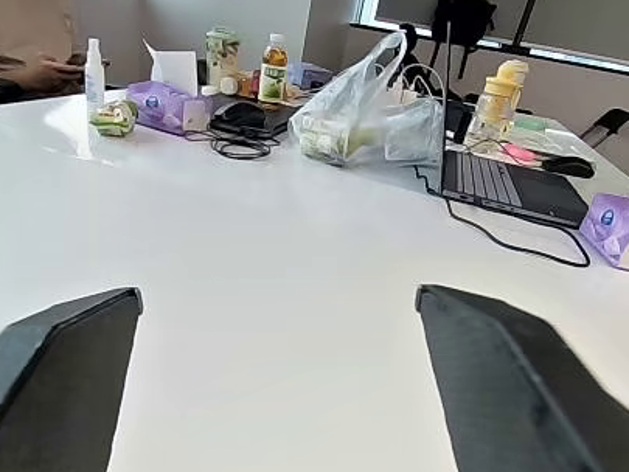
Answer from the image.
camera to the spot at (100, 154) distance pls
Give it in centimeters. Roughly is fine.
65 cm

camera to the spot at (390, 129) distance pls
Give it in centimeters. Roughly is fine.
80 cm

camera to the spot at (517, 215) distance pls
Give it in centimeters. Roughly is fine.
72 cm

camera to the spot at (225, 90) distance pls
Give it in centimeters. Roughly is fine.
111 cm

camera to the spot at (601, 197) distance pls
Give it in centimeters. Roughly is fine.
67 cm

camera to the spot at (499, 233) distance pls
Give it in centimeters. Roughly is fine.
64 cm

